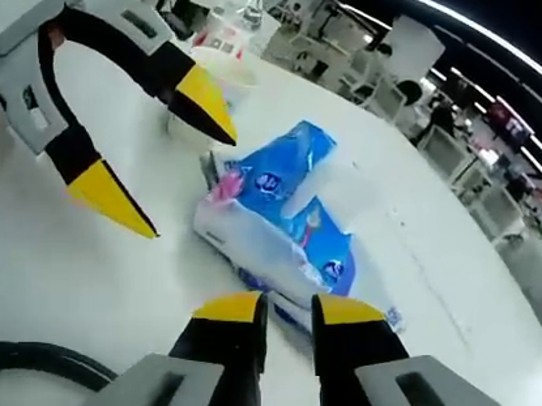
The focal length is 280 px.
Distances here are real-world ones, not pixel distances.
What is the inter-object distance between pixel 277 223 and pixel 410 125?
275.1cm

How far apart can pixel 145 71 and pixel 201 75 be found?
32 millimetres

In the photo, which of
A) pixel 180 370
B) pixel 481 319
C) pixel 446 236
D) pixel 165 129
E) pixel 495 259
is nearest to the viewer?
pixel 180 370

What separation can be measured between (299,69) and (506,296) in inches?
155.09

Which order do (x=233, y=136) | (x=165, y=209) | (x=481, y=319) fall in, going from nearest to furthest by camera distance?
(x=233, y=136) < (x=165, y=209) < (x=481, y=319)

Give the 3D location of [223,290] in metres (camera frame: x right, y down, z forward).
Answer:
(-0.032, 0.060, 0.182)

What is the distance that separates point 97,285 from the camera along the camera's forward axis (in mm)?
134

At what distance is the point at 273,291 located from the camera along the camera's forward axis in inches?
7.14

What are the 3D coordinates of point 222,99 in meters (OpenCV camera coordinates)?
(-0.027, -0.056, 0.144)

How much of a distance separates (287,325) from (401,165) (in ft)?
1.97

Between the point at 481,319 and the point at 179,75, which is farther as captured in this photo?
the point at 481,319

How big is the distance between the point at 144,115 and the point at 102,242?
0.518ft

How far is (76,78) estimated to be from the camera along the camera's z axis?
0.23 m

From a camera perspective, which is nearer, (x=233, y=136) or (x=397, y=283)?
(x=233, y=136)

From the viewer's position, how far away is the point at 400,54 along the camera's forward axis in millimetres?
3822

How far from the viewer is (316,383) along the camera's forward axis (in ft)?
0.53

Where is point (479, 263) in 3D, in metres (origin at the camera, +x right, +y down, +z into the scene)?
(0.483, 0.157, 0.508)

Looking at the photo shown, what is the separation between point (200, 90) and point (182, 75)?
0.045 feet

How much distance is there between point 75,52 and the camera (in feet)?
0.85

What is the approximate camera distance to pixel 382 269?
0.961 ft

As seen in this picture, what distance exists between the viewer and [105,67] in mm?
276

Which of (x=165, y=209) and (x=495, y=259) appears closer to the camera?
(x=165, y=209)

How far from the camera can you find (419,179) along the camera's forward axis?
2.207ft
